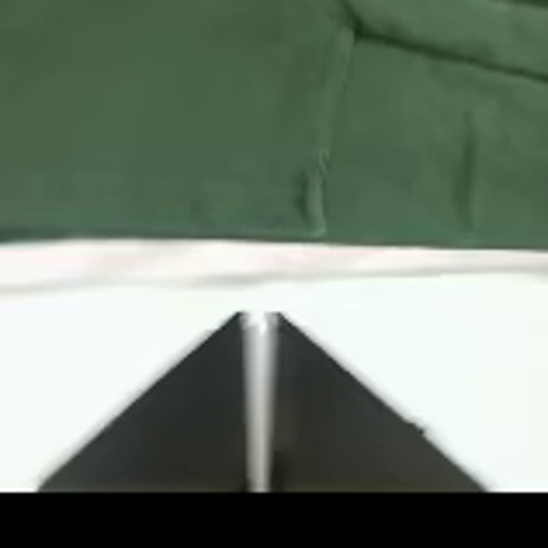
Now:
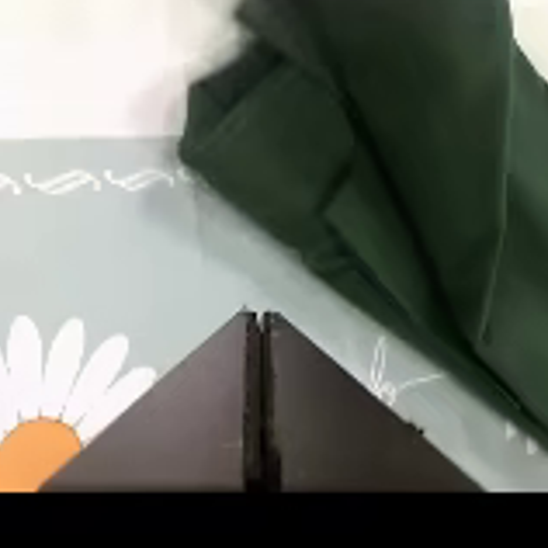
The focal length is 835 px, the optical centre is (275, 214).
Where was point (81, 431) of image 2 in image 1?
out of view
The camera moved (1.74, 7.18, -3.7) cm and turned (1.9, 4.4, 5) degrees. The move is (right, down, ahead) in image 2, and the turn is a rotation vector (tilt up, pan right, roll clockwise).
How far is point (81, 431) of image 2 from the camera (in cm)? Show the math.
In image 1: out of view, so can't triangulate
Estimated depth ≈ 34.1 cm
